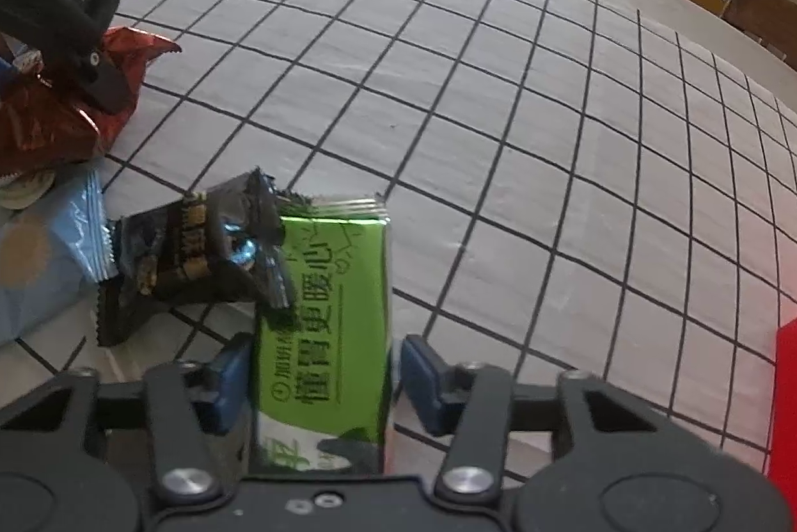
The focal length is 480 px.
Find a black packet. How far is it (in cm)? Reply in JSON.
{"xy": [210, 246], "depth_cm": 14.8}
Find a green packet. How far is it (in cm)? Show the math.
Location: (324, 367)
Opposite edges: (258, 334), (390, 337)
Size in pixels = sqrt((390 - 258)^2 + (337 - 334)^2) = 132 px
Physical size ≈ 3.9 cm
Distance from the camera = focal length * physical size / size in pixels = 480 * 3.9 / 132 = 14.2 cm
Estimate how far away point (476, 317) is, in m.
0.178
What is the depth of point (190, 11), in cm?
27.3
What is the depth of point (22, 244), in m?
0.165
